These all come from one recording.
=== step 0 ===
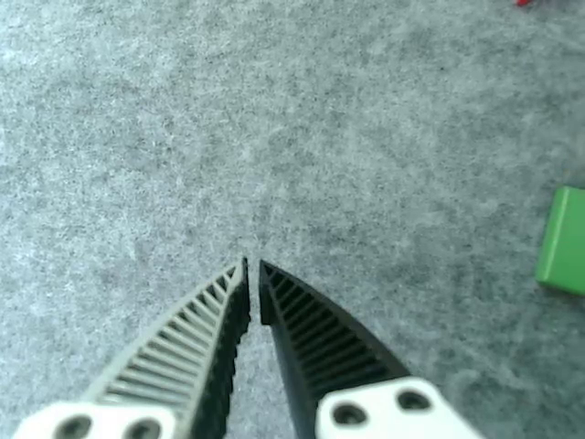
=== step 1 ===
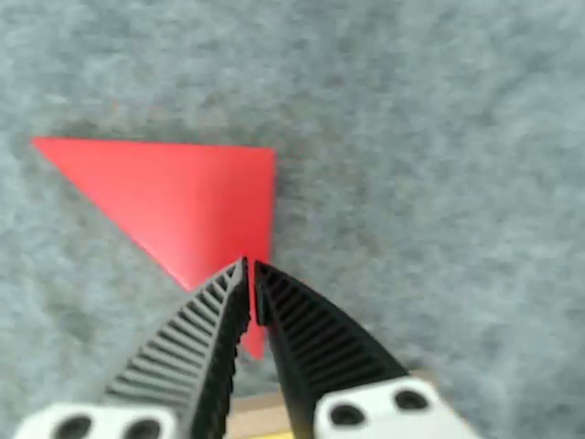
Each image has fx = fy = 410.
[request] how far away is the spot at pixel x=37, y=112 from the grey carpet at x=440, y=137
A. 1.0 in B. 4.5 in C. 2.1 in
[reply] B. 4.5 in
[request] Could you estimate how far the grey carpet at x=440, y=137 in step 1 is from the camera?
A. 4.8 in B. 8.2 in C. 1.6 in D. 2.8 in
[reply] A. 4.8 in
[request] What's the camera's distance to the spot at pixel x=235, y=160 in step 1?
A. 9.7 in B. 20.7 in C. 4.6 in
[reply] C. 4.6 in
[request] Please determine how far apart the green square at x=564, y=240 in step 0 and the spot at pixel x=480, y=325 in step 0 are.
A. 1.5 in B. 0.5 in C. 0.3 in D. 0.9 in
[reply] A. 1.5 in
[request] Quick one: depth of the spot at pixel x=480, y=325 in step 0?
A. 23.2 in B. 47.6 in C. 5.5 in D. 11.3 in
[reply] C. 5.5 in
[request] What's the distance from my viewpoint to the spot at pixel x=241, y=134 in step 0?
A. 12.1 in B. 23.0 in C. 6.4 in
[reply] C. 6.4 in
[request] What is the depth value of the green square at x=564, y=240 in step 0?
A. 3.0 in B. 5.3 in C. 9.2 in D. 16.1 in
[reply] B. 5.3 in
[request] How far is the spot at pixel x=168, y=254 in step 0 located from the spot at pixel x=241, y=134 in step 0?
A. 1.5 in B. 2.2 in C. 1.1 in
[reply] B. 2.2 in
